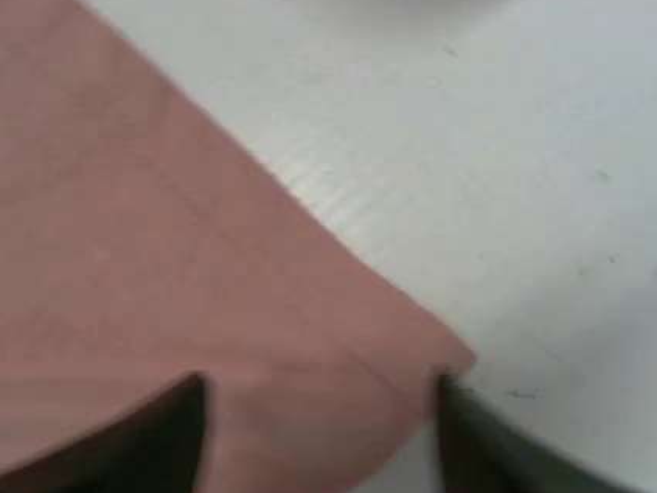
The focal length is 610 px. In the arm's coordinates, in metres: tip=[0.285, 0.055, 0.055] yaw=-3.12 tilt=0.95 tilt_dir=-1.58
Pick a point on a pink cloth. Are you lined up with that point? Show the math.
Pink cloth: at (69, 246)
Where the gripper would land if it went straight down: (321, 383)
Error right in the image ≈ -0.080 m
Error up in the image ≈ 0.043 m
Image right, in the arm's axes = (cos(yaw), sin(yaw)) = (cos(-3.12), sin(-3.12)) = (-1.000, -0.022)
Image up, in the arm's axes = (-sin(yaw), cos(yaw)) = (0.022, -1.000)
Move = error right * image right + error up * image up = -0.080 * (-1.000, -0.022) + 0.043 * (0.022, -1.000) = (0.081, -0.041) m
Target = tip + move = (0.285, 0.055) + (0.081, -0.041) = (0.366, 0.014) m
Length of the move = sqrt(0.081^2 + (-0.041)^2) = 0.091 m
Lined up (within 0.02 m)? 0.091 >= 0.02, so no
